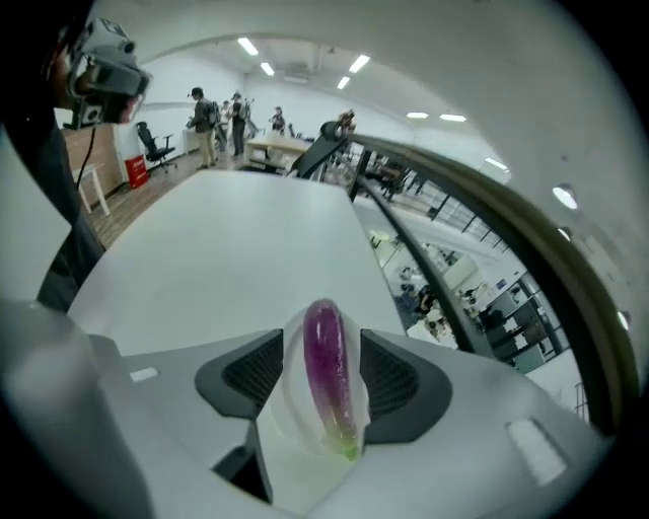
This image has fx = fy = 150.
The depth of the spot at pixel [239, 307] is 195 mm.
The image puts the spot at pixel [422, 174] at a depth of 344 mm.
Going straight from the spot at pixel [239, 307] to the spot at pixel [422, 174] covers 507 mm.
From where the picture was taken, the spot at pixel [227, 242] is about 268 mm away.
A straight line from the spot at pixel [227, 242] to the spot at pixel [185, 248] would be 84 mm long.
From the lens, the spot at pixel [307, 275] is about 268 mm away.
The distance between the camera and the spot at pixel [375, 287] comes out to 288 mm.
